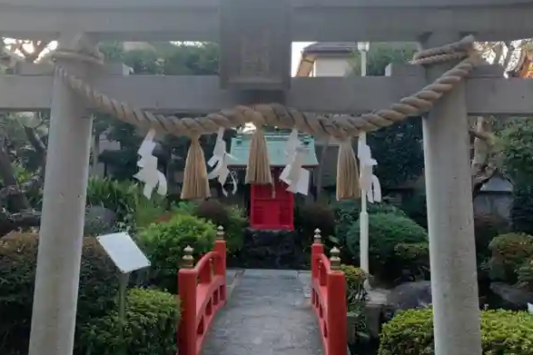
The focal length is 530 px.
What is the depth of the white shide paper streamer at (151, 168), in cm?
253.5
